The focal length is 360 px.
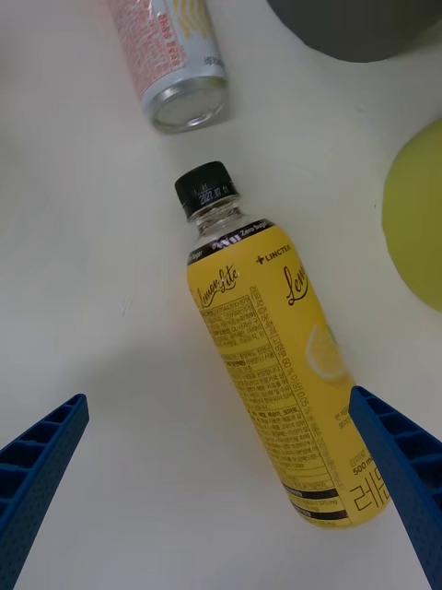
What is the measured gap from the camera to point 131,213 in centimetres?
21.9

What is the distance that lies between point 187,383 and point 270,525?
0.11m

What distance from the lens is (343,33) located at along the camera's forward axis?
23.9 cm

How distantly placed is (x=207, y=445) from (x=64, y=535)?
0.09 m

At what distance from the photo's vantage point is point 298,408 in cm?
17.9

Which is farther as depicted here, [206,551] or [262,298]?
[206,551]

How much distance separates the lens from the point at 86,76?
0.21m

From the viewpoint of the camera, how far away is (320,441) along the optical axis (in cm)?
18.0

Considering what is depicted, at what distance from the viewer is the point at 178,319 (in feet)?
0.74

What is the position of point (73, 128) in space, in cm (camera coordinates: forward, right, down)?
(21.1, -8.6, -9.8)

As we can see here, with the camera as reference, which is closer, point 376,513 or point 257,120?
point 376,513

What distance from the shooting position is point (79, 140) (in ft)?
0.69

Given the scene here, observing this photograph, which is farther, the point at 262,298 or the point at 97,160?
the point at 97,160

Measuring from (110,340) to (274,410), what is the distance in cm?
10.3

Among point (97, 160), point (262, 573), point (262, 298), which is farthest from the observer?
point (262, 573)

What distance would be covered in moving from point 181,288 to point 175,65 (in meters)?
0.12

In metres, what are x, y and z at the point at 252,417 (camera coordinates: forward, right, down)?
(0.197, 0.018, 0.066)

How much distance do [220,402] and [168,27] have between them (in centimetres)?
20.9

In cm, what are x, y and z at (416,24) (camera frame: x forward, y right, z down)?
(23.4, 12.8, -17.7)

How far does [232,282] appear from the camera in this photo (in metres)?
0.17

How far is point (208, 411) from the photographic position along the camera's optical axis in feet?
0.75

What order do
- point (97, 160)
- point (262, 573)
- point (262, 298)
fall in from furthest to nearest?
1. point (262, 573)
2. point (97, 160)
3. point (262, 298)

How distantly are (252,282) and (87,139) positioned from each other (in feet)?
0.44
